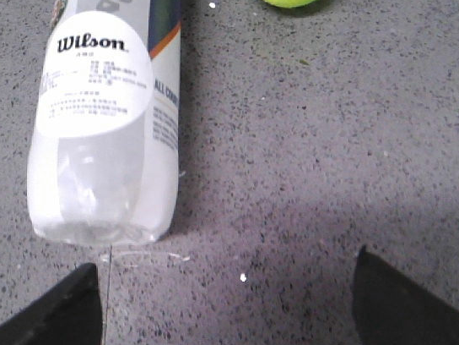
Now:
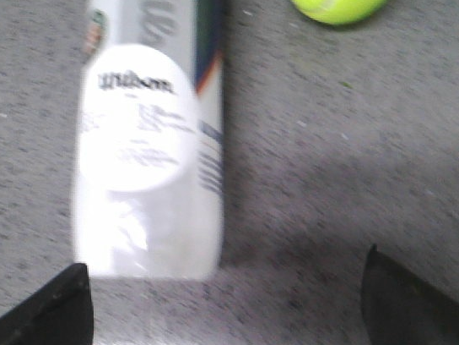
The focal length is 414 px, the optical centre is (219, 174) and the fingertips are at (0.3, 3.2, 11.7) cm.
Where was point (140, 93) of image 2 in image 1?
[95, 51]
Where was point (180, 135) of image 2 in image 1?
[130, 87]
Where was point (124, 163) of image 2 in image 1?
[75, 113]
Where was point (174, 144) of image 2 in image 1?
[124, 95]
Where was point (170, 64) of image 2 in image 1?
[124, 26]
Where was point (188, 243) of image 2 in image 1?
[138, 187]
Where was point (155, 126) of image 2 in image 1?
[107, 79]
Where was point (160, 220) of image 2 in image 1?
[110, 164]
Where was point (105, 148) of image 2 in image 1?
[60, 103]
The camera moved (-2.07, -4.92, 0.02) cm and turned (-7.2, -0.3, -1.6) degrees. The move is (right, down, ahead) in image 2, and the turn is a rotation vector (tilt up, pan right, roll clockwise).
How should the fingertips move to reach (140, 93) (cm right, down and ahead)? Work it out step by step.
Same point in image 1: (95, 51)
Lens distortion: small
Without the rotation = (95, 51) rotated by (7.2, 0.3, 1.6) degrees = (96, -12)
Disparity in y = -12 - 93 = -105 px
Pixels from centre = -12 - 174 = -186 px
Depth = (focal length × move down - pixels from centre × move ahead) / disparity = (414 × (-4.92) - (-186) × 0.02) / (-105) = (-2036.88 - (-3.72)) / (-105) = -2033.16 / (-105) = 19.4 cm
Right of the camera = (x - centre x) × depth / focal length = (140 - 219) × 19.4 / 414 = -3.7 cm
Down from the camera = (y - centre y) × depth / focal length = (93 - 174) × 19.4 / 414 = -3.8 cm
From the fingertips = (right, down, depth) - fingertips = (-3.7, -3.8, 19.4) - (0.3, 3.2, 11.7) = (-4.0, -7.0, 7.7) cm
Between the fingers? no
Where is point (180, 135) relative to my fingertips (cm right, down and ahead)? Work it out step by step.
Same point in image 1: (130, 87)
Lens distortion: small
Without the rotation = (130, 87) rotated by (7.2, 0.3, 1.6) degrees = (132, 28)
Disparity in y = 28 - 135 = -107 px
Pixels from centre = 28 - 174 = -146 px
Depth = (focal length × move down - pixels from centre × move ahead) / disparity = (414 × (-4.92) - (-146) × 0.02) / (-107) = (-2036.88 - (-2.92)) / (-107) = -2033.96 / (-107) = 19.0 cm
Right of the camera = (x - centre x) × depth / focal length = (180 - 219) × 19.0 / 414 = -1.8 cm
Down from the camera = (y - centre y) × depth / focal length = (135 - 174) × 19.0 / 414 = -1.8 cm
From the fingertips = (right, down, depth) - fingertips = (-1.8, -1.8, 19.0) - (0.3, 3.2, 11.7) = (-2.1, -5.0, 7.3) cm
Between the fingers? no
